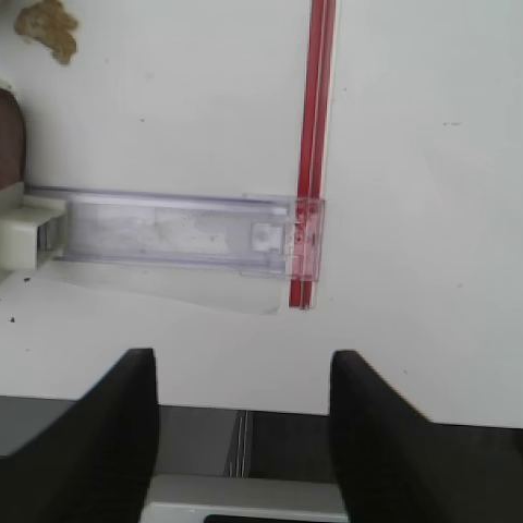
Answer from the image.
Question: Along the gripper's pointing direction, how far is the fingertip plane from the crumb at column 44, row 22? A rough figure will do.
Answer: That'd be 0.14 m.

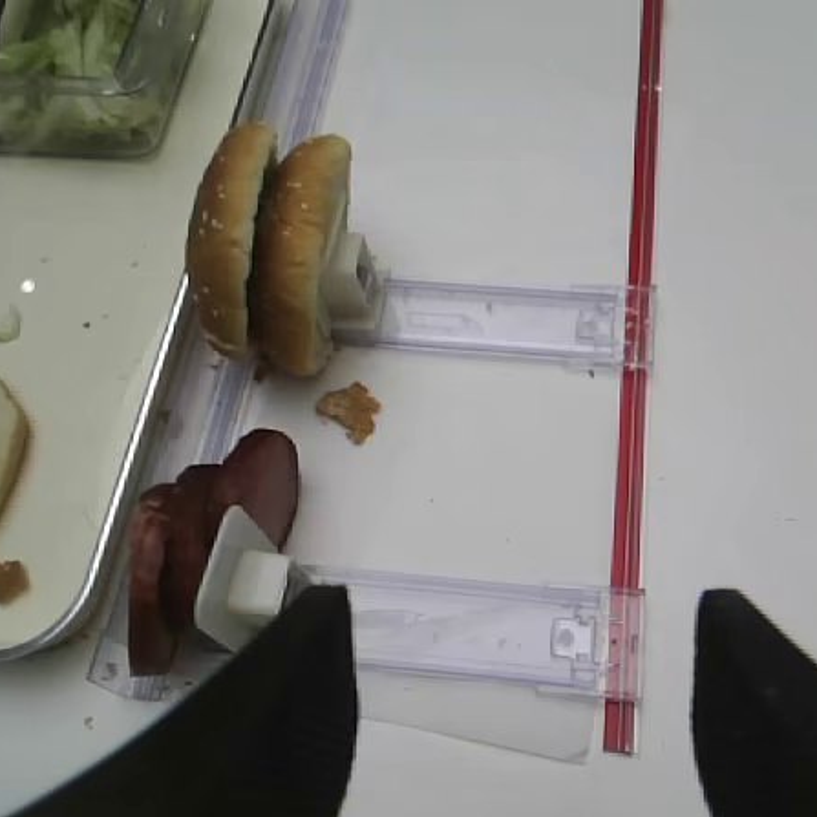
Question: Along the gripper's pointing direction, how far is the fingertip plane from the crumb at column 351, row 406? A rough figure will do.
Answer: That'd be 0.24 m.

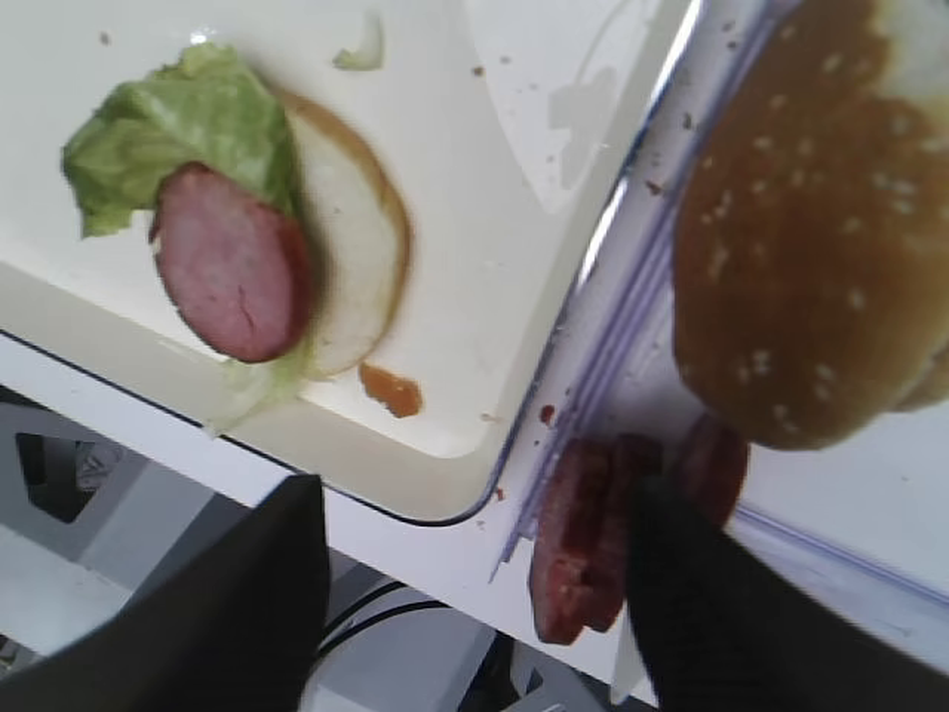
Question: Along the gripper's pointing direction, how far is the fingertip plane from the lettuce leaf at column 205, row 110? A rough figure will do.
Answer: That'd be 0.10 m.

